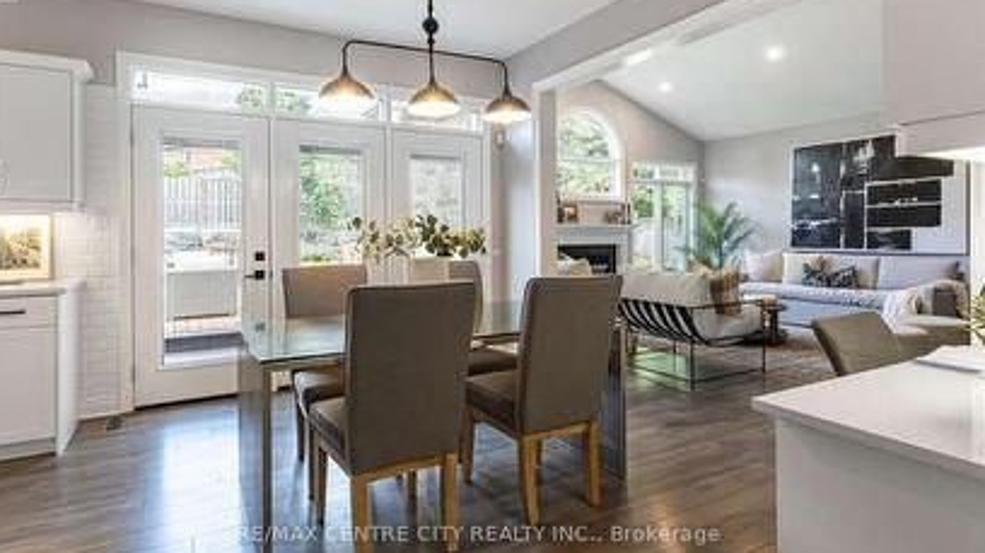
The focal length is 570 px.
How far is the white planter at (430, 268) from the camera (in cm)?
288.7
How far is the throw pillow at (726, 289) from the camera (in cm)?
452.1
